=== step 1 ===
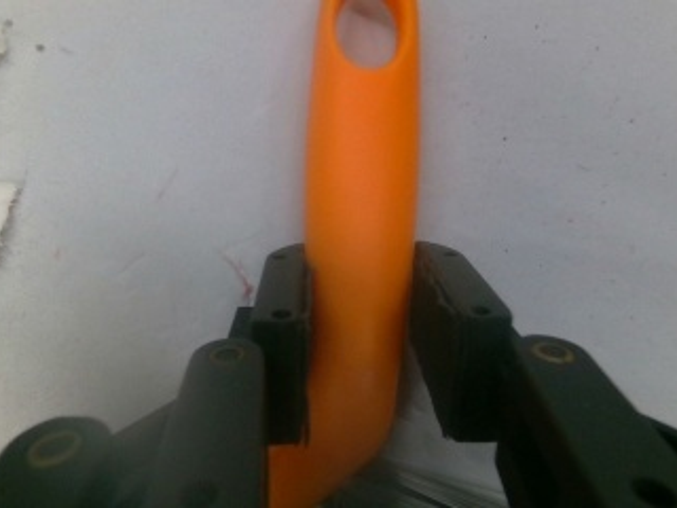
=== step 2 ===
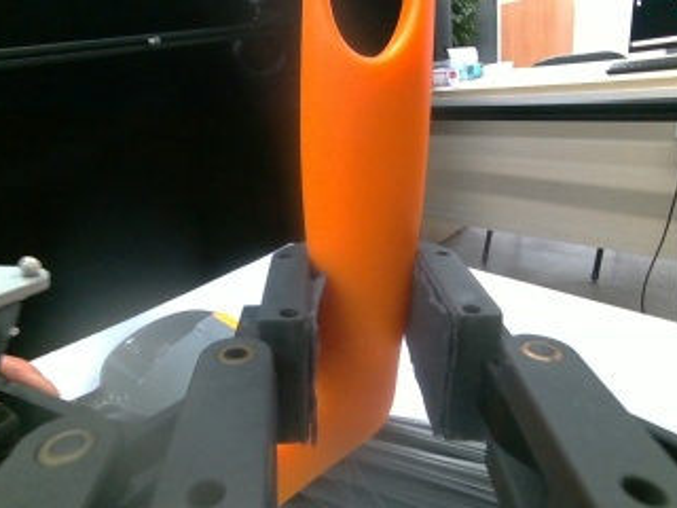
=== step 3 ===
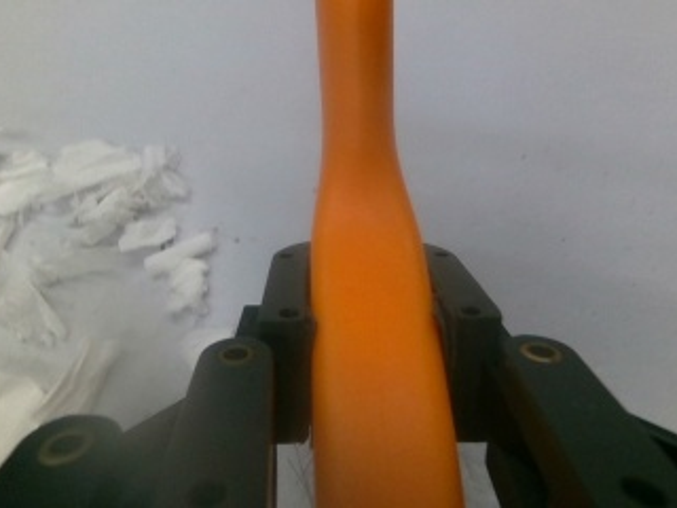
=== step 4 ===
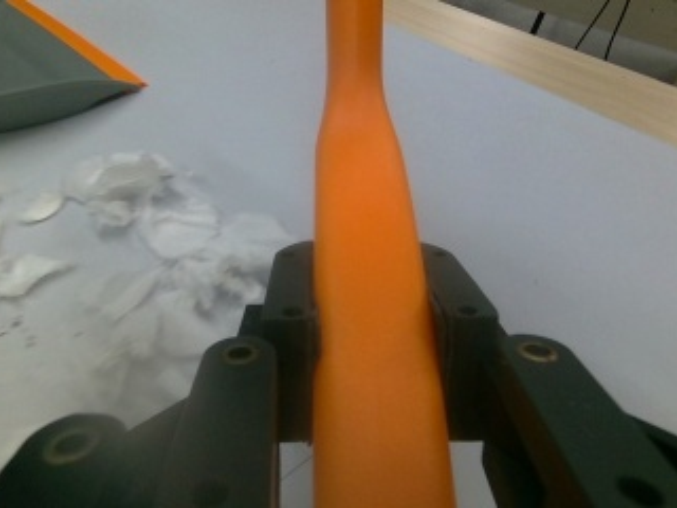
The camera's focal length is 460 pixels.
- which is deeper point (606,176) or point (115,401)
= point (606,176)
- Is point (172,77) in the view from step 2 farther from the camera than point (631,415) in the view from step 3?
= yes
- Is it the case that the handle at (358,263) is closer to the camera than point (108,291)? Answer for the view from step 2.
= yes
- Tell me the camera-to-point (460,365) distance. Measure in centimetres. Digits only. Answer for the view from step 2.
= 7.7
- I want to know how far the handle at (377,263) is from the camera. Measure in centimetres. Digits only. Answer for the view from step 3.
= 8.2
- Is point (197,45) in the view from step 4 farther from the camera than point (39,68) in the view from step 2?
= no
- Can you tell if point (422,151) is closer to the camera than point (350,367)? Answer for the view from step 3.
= no
